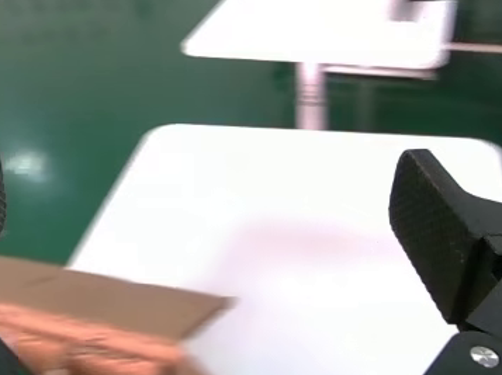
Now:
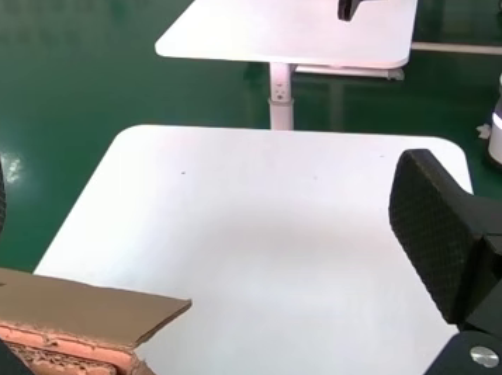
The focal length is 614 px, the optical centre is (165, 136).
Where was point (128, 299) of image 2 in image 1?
[168, 296]
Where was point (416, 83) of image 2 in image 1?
[448, 84]
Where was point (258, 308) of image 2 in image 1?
[290, 307]
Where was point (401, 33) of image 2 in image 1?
[432, 33]
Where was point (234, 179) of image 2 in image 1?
[265, 178]
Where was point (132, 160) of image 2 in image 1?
[161, 159]
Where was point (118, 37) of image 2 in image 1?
[144, 36]
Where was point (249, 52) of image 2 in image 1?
[279, 52]
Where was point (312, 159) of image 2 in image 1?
[344, 159]
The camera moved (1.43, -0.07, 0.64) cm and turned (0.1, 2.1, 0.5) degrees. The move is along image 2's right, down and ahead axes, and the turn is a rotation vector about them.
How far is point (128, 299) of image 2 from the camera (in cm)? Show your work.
In image 1: (168, 296)
Lens distortion: small
With the camera's turn undone = (168, 296) rotated by (-0.1, -2.1, -0.5) degrees = (147, 297)
Shift in x = 147 - 128 = 19 px
Pixels from centre = 147 - 165 = -18 px
Depth = (focal length × move right - pixels from centre × move ahead) / shift = (614 × 1.43 - (-18) × 0.64) / 19 = (878.02 - (-11.52)) / 19 = 889.54 / 19 = 46.8 cm
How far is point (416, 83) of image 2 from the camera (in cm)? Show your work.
In image 1: (448, 84)
Lens distortion: small
With the camera's turn undone = (448, 84) rotated by (-0.1, -2.1, -0.5) degrees = (421, 84)
Shift in x = 421 - 416 = 5 px, too small to triangulate
Depth by eye ≈ 245.8 cm
